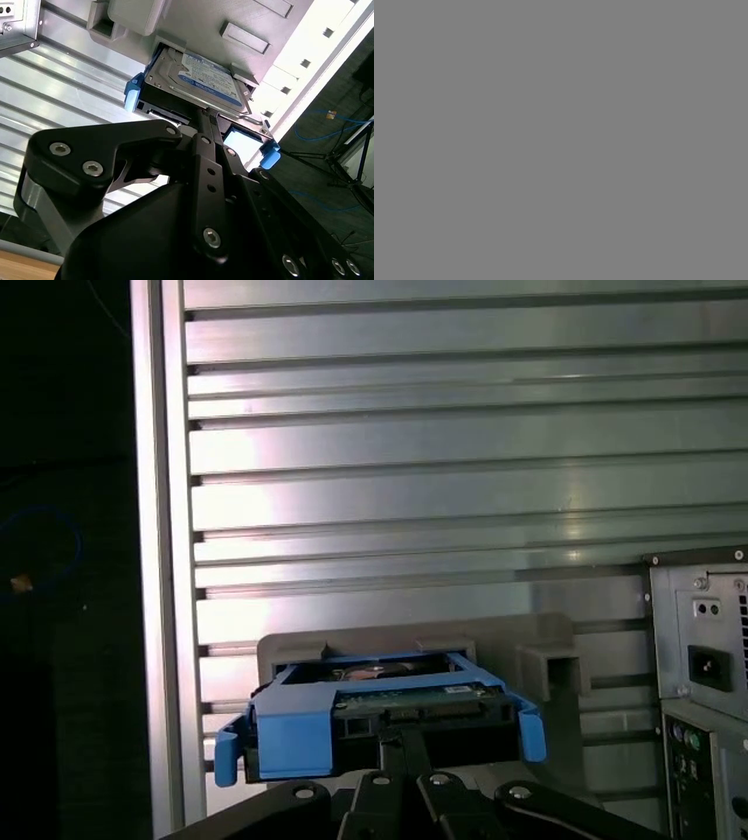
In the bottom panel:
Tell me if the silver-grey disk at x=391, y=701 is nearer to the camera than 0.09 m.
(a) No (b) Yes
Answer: (a) No
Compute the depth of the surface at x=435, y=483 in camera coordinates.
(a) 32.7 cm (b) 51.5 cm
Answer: (a) 32.7 cm
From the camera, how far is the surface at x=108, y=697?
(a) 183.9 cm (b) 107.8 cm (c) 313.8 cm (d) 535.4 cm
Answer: (b) 107.8 cm
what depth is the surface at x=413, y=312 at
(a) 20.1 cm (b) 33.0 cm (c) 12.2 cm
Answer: (b) 33.0 cm
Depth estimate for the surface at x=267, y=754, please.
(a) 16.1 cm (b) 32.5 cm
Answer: (a) 16.1 cm
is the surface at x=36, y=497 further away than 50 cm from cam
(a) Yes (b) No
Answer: (a) Yes
